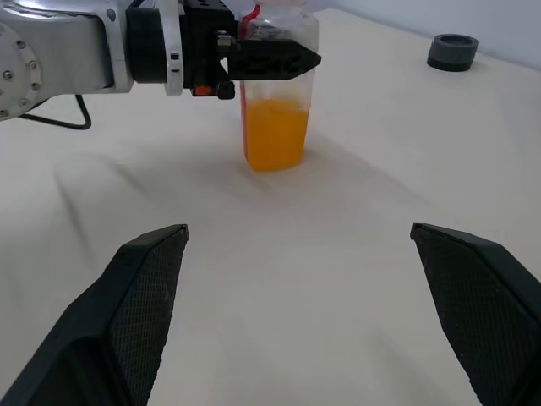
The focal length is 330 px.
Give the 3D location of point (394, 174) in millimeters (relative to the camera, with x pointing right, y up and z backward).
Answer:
(130, 29, -331)

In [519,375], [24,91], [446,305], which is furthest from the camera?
[24,91]

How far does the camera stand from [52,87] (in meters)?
0.219

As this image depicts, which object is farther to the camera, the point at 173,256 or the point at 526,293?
the point at 173,256

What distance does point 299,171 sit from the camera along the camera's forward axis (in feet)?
1.105

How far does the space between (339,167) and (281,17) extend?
0.155 metres

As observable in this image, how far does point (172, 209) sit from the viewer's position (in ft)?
0.969

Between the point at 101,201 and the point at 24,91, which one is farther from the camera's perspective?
the point at 101,201

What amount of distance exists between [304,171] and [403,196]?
0.317 feet

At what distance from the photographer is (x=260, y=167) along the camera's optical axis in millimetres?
333

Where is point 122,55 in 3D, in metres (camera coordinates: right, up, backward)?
(-0.097, 0.102, -0.227)

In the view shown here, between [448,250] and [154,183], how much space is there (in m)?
0.286

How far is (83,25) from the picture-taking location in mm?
209

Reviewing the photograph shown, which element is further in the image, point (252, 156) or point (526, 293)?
point (252, 156)

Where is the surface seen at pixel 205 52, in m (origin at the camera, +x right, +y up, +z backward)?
(-0.042, 0.110, -0.239)

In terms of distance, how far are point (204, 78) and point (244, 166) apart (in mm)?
112

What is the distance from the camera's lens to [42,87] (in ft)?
0.704

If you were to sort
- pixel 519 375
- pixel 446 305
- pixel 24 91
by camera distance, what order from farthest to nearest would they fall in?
pixel 24 91
pixel 446 305
pixel 519 375

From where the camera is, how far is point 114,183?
0.322 metres

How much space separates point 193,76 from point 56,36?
8.8 cm

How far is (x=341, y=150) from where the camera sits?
362 mm

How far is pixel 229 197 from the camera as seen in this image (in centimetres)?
30.7

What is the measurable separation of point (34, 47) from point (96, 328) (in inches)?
8.59
